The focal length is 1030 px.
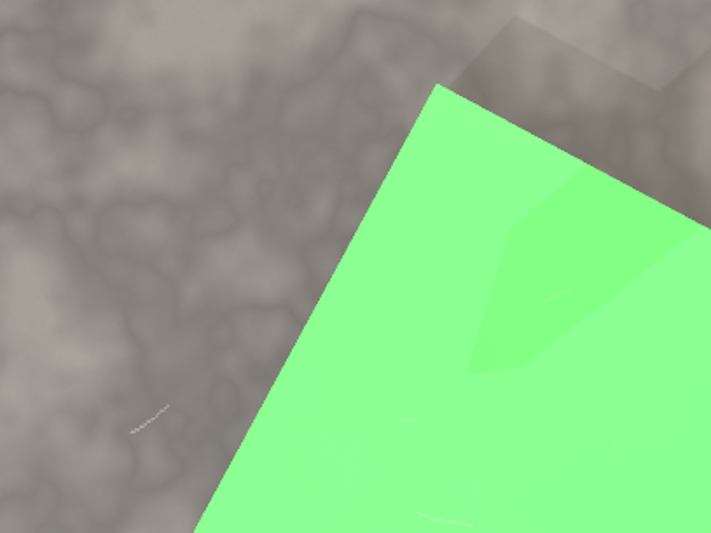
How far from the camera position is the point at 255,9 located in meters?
0.158

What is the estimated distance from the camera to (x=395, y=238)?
0.144 m

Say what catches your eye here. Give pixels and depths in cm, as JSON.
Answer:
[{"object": "tile", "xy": [561, 495], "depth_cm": 13.9}]

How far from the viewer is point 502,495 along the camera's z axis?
0.139m

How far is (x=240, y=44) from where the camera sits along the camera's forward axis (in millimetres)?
157

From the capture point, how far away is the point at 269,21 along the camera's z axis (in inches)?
6.19

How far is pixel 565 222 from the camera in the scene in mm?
142

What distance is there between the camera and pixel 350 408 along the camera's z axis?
0.467 ft
